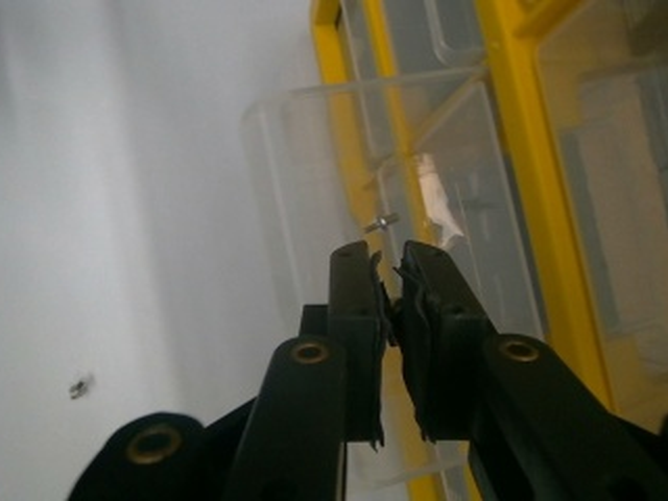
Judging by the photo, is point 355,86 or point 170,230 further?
point 170,230

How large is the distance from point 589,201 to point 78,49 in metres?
0.33

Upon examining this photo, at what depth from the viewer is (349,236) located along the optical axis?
336mm

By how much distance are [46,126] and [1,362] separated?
15.6cm

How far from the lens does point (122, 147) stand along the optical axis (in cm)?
31.4

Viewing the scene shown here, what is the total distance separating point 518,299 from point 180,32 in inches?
11.82

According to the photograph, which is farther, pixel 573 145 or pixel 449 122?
pixel 449 122

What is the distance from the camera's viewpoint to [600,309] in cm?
12.6

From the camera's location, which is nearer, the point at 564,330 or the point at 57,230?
the point at 564,330

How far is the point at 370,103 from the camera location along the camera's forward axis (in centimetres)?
15.9

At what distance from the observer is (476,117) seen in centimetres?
15.6

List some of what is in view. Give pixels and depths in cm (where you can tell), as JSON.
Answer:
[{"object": "yellow organizer", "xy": [531, 197], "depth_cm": 13.3}, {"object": "small screw", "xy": [383, 222]}]

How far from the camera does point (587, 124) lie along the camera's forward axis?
128mm

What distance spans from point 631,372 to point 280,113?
0.417 feet

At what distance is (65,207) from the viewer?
30.5cm

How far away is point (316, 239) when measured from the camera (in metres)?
0.33

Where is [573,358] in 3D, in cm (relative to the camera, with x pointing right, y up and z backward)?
(6.9, -3.1, -12.8)

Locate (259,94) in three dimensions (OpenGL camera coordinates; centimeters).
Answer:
(-5.4, 11.4, -33.3)
